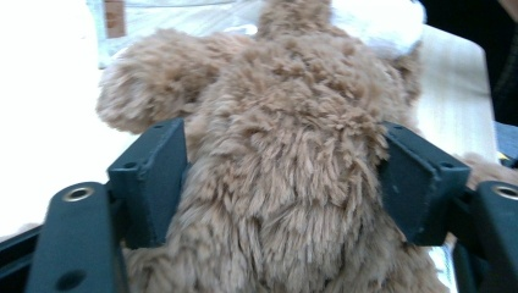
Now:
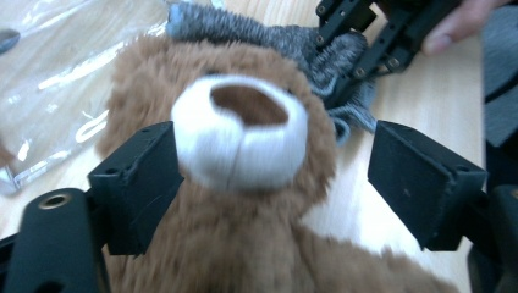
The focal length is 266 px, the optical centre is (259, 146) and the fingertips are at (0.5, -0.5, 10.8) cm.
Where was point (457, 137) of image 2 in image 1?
[477, 136]
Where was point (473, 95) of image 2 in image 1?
[485, 107]
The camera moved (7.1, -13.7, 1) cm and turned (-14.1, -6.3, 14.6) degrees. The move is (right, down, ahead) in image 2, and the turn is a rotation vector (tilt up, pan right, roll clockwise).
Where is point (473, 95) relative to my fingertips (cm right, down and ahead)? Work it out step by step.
Match in image 1: (485, 107)
Lens distortion: small
Corrected for the turn = (485, 107) rotated by (14.1, 6.3, -14.6) degrees = (539, -48)
Disparity in y = -48 - 95 = -143 px
Pixels from centre = -48 - 146 = -194 px
Depth = (focal length * move down - pixels from centre * move ahead) / disparity = (266 * (-13.7) - (-194) * 1) / (-143) = (-3644.2 - (-194)) / (-143) = -3450.2 / (-143) = 24.1 cm
Right of the camera ~ 19.6 cm
Down from the camera ~ -4.7 cm
Offset = (right, down, depth) - fingertips = (19.6, -4.7, 24.1) - (0.5, -0.5, 10.8) = (19.1, -4.2, 13.3) cm
Would closing now pinch that exact spot? no
